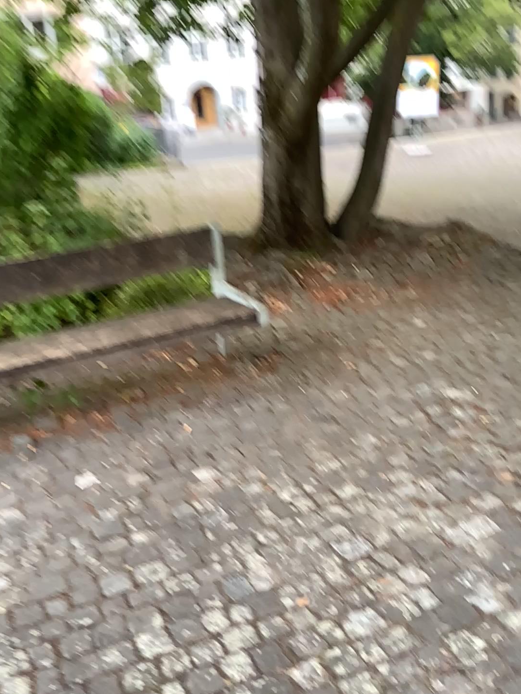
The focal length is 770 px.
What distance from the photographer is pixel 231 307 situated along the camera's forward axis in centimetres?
393

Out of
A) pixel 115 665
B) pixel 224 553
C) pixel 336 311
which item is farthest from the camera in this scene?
pixel 336 311

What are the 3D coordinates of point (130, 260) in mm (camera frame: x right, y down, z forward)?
(-675, -448, 3996)

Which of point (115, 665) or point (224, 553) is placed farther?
point (224, 553)

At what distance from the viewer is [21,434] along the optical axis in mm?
3500

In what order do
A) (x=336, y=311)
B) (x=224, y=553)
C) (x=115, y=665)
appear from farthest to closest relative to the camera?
(x=336, y=311), (x=224, y=553), (x=115, y=665)

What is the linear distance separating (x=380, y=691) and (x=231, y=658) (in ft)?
1.31

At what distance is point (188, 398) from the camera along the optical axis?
3.80 meters

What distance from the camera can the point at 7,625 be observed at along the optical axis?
2224 millimetres

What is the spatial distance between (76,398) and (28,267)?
0.69m

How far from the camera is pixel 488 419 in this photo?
331 centimetres

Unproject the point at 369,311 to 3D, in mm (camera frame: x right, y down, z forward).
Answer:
(695, -228, 4954)

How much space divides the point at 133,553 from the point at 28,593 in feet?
1.15

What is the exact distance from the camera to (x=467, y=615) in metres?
2.14

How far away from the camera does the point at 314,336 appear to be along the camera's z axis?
178 inches

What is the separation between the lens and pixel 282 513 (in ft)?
8.85

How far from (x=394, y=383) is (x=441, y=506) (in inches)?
46.2

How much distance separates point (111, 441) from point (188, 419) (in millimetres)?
369

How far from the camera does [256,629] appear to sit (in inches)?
84.2

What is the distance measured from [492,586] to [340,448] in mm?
1005

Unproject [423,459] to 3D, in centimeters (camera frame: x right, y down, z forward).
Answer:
(63, 44, 300)
